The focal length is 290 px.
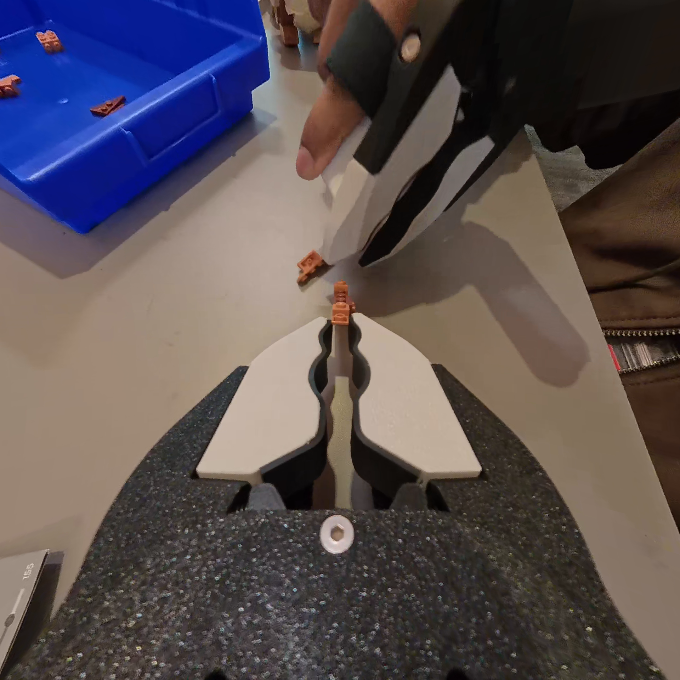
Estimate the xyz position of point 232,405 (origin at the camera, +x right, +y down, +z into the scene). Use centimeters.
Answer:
(-3.0, 1.8, 8.0)

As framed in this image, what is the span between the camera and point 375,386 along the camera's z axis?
0.09 meters

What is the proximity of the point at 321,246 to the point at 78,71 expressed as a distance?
0.31m

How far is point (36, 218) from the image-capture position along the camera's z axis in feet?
0.65

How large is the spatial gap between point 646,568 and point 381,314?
18.1cm

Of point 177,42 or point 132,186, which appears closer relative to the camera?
point 132,186

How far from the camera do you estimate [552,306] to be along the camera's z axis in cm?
19.7

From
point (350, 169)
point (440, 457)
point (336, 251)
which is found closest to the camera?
point (440, 457)

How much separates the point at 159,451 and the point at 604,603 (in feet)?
0.29

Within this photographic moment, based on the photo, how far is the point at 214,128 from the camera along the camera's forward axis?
23.3 centimetres

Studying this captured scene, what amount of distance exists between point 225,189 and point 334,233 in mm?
135

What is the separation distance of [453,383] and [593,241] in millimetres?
262

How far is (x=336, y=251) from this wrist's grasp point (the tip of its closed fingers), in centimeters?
3.9

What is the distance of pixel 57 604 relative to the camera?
11.7 cm

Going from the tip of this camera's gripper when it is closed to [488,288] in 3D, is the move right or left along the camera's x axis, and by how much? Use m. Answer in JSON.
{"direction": "right", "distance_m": 0.105}

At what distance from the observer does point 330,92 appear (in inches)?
4.50

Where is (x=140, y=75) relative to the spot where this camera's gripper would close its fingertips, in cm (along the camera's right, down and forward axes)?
(-19.0, -24.3, 12.9)

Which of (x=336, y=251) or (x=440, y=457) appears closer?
(x=440, y=457)

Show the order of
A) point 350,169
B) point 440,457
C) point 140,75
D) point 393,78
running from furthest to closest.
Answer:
1. point 140,75
2. point 350,169
3. point 393,78
4. point 440,457

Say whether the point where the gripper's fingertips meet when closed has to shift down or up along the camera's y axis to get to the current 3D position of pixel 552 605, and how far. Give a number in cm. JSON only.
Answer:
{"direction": "down", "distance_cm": 4.8}

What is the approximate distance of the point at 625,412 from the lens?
0.554 ft

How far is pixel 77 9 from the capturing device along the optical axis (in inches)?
10.94

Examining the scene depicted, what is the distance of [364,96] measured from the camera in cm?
10.7

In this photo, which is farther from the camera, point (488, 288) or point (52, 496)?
point (488, 288)

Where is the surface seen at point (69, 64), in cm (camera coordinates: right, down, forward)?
(-25.9, -26.4, 27.4)

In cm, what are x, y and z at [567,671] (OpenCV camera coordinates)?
(2.9, 4.3, 3.7)

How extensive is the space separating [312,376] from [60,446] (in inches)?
5.71
